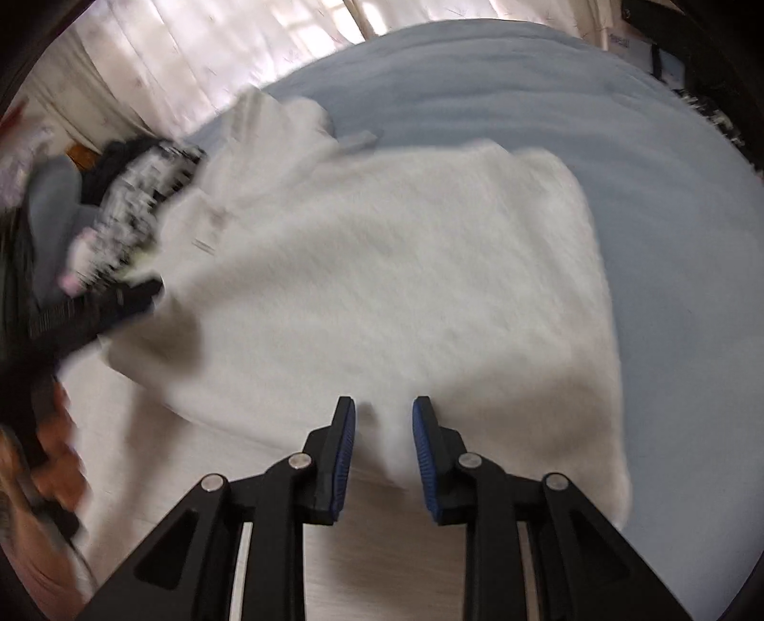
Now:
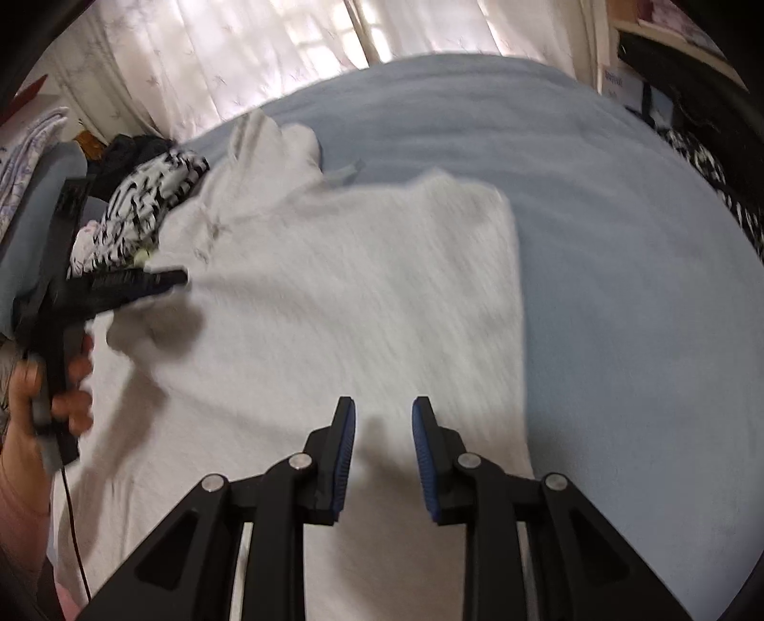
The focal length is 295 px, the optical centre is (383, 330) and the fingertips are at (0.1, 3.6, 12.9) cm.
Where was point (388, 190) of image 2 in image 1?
[419, 151]
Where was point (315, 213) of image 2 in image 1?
[336, 183]
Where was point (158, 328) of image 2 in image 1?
[163, 341]
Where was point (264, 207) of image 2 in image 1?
[273, 185]
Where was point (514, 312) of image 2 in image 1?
[600, 293]
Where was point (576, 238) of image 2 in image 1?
[637, 204]
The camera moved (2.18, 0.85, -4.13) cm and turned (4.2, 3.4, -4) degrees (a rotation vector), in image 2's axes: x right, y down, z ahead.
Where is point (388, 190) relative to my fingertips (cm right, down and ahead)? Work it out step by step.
Same point in image 1: (419, 151)
Lens distortion: too large to triangulate
Depth by eye ≈ 24.4 cm
Right of the camera ≈ 0.5 cm
Down from the camera ≈ -12.6 cm
From the fingertips = (right, down, depth) - fingertips = (0.5, -12.6, 24.4) - (0.1, 3.6, 12.9) = (0.4, -16.2, 11.5) cm
Would closing now pinch that exact spot? no
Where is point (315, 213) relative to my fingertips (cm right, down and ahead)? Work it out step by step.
Same point in image 1: (336, 183)
Lens distortion: too large to triangulate
Depth by eye ≈ 24.7 cm
Right of the camera ≈ -6.1 cm
Down from the camera ≈ -10.6 cm
From the fingertips = (right, down, depth) - fingertips = (-6.1, -10.6, 24.7) - (0.1, 3.6, 12.9) = (-6.2, -14.2, 11.8) cm
Would closing now pinch that exact spot? no
